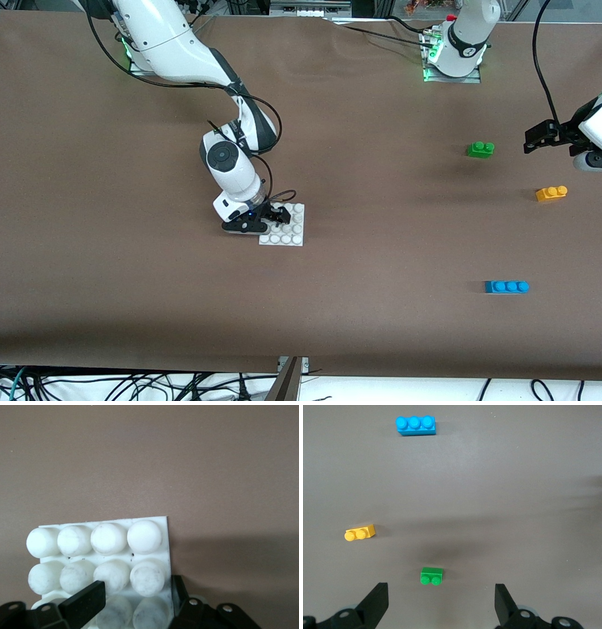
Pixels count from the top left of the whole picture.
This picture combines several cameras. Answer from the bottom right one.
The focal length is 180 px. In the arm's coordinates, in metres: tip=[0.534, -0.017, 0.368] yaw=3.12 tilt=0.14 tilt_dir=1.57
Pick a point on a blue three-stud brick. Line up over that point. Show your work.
Blue three-stud brick: pixel (415, 426)
Going straight down, the gripper lands at: (449, 511)
Error right in the picture ≈ -0.077 m
Error up in the picture ≈ 0.221 m
Picture right, in the arm's axes = (cos(yaw), sin(yaw)) = (cos(3.12), sin(3.12)) = (-1.000, 0.022)
Picture up, in the arm's axes = (-sin(yaw), cos(yaw)) = (-0.022, -1.000)
Move = error right × picture right + error up × picture up = -0.077 × (-1.000, 0.022) + 0.221 × (-0.022, -1.000) = (0.072, -0.223) m
Target = tip + move = (0.534, -0.017) + (0.072, -0.223) = (0.606, -0.240) m
Distance to move = √(0.072² + (-0.223)²) = 0.234 m
Lined up before the move (within 0.02 m)? 0.234 ≥ 0.02, so no
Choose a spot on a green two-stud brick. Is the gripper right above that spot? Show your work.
Green two-stud brick: pixel (431, 575)
Going straight down, the gripper lands at: (449, 511)
Error right in the picture ≈ -0.058 m
Error up in the picture ≈ -0.181 m
Picture right, in the arm's axes = (cos(yaw), sin(yaw)) = (cos(3.12), sin(3.12)) = (-1.000, 0.022)
Picture up, in the arm's axes = (-sin(yaw), cos(yaw)) = (-0.022, -1.000)
Move = error right × picture right + error up × picture up = -0.058 × (-1.000, 0.022) + (-0.181) × (-0.022, -1.000) = (0.062, 0.180) m
Target = tip + move = (0.534, -0.017) + (0.062, 0.180) = (0.596, 0.163) m
Distance to move = √(0.062² + 0.180²) = 0.190 m
Lined up (within 0.02 m)? 0.190 ≥ 0.02, so no
